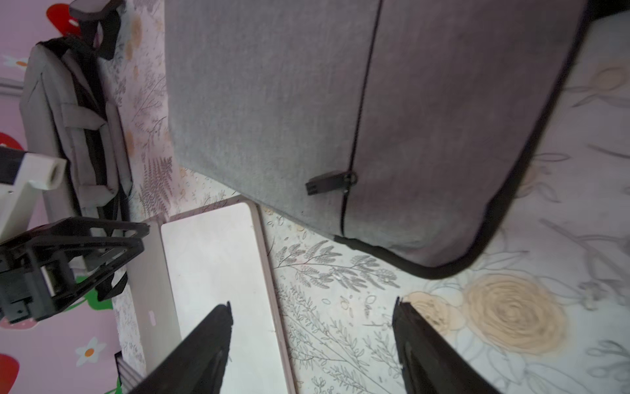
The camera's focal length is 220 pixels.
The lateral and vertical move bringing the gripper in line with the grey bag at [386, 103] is 0.034 metres to the right and 0.077 metres up.
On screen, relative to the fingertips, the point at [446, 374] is lower.
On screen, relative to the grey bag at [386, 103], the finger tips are lower.
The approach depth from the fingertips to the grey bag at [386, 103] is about 0.048 metres.
